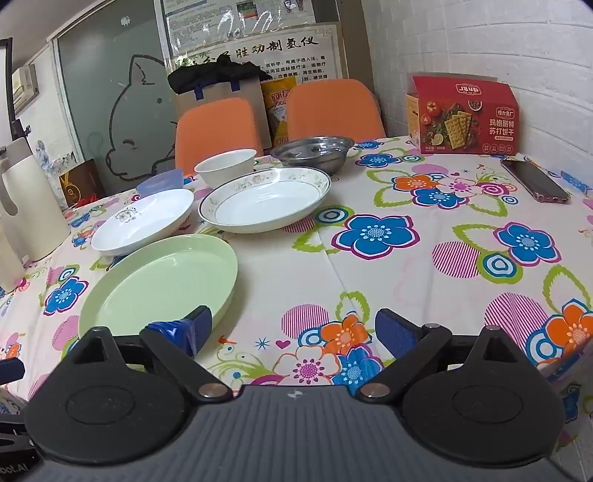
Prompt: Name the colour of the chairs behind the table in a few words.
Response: Orange

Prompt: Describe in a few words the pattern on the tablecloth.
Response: Colourful flowers and leaves

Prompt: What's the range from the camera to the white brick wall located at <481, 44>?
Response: 41.2 cm.

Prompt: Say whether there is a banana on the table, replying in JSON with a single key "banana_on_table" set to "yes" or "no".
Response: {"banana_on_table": "no"}

